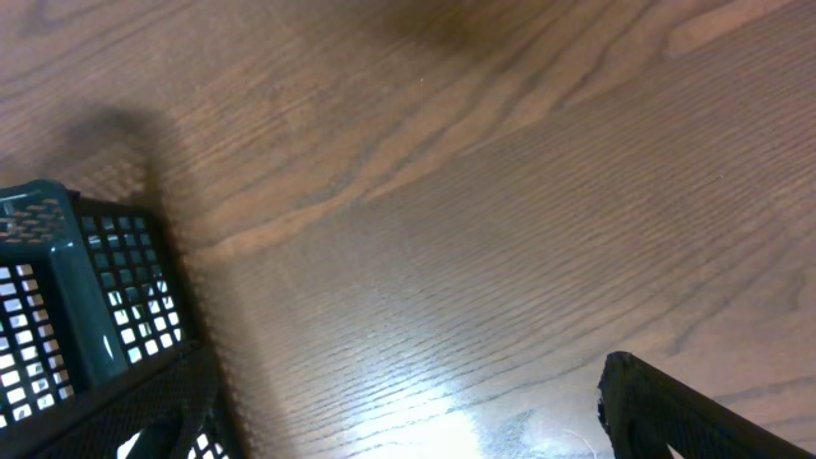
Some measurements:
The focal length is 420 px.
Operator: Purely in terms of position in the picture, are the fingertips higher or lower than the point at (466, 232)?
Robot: Lower
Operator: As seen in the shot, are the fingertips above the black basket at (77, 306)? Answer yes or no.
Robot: No
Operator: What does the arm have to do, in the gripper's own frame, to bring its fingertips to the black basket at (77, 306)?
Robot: 257 millimetres left, 118 millimetres down and 192 millimetres forward
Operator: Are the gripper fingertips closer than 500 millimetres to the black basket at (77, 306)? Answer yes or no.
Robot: Yes
